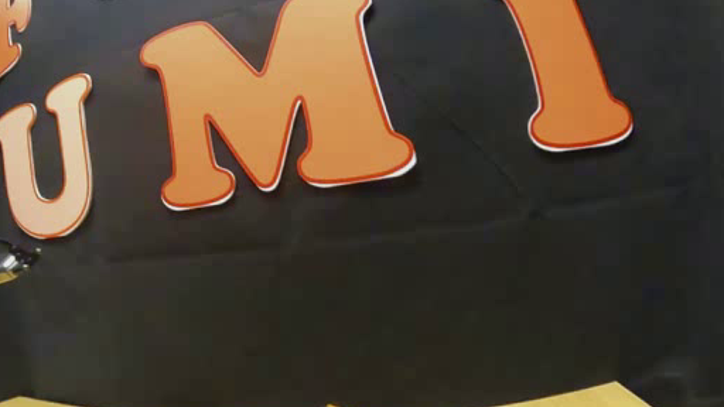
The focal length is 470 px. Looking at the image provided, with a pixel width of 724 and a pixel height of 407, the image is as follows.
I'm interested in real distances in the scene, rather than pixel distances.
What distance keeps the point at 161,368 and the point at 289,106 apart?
495 millimetres

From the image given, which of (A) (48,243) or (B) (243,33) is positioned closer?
(B) (243,33)

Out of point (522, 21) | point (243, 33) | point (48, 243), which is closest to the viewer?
point (522, 21)

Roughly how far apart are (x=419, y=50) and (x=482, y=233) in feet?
0.860

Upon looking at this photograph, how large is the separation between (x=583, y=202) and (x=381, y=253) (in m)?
0.272

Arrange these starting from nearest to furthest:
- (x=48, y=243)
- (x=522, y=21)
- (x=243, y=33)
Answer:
(x=522, y=21) < (x=243, y=33) < (x=48, y=243)

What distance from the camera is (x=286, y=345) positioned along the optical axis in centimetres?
59.5

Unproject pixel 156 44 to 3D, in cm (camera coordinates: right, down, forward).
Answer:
(-30.2, -29.1, 62.1)

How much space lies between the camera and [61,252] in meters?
0.666

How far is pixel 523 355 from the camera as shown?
0.538 metres

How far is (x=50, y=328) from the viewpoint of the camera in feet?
2.182

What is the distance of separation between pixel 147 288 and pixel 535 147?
23.51 inches

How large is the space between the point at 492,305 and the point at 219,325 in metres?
0.381

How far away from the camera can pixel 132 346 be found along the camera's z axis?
636 millimetres

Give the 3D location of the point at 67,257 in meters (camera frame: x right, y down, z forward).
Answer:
(-0.504, 0.108, 0.663)

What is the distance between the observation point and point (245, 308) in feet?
1.984

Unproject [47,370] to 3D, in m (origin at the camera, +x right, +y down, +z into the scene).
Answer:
(-0.577, 0.376, 0.663)

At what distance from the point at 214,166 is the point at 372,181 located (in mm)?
221

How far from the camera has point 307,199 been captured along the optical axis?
583 mm

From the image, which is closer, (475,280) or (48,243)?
(475,280)

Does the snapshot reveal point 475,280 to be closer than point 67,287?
Yes

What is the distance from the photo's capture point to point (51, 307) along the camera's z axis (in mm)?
665

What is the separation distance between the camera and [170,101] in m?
0.614
